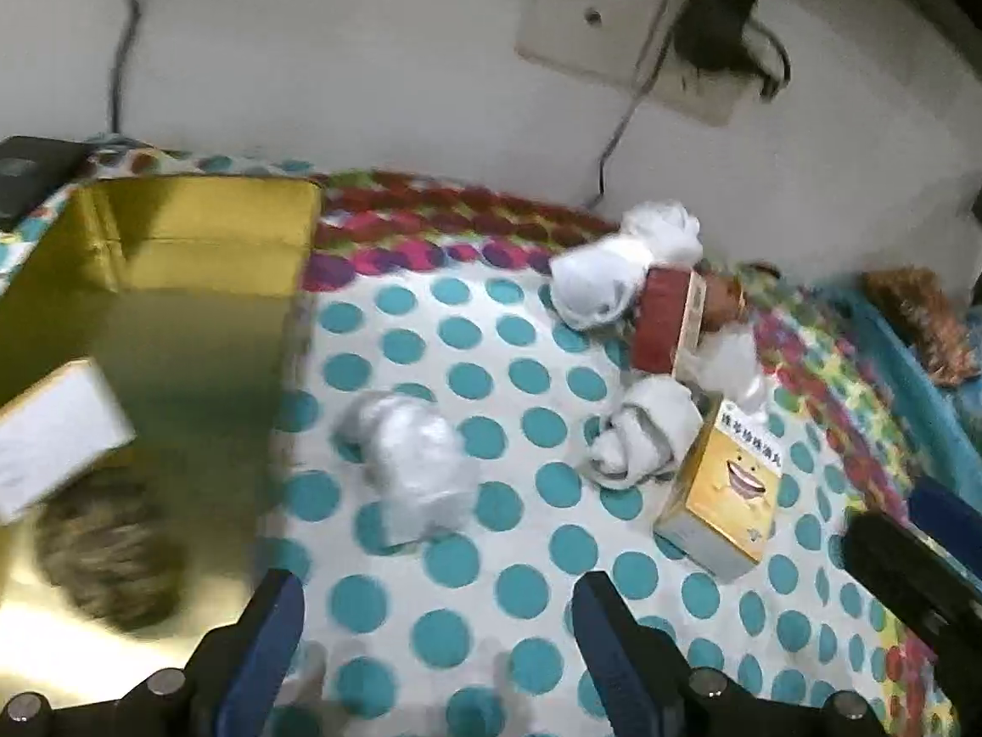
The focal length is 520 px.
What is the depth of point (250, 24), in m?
0.264
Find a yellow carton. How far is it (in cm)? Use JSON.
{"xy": [726, 505], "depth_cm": 22.3}
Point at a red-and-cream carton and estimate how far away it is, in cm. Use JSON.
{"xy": [670, 322], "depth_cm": 25.9}
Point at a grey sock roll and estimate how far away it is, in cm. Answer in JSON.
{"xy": [416, 471], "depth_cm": 20.3}
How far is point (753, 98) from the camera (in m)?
0.281
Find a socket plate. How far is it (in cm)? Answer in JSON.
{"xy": [625, 46], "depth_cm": 26.6}
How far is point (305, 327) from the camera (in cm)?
27.1
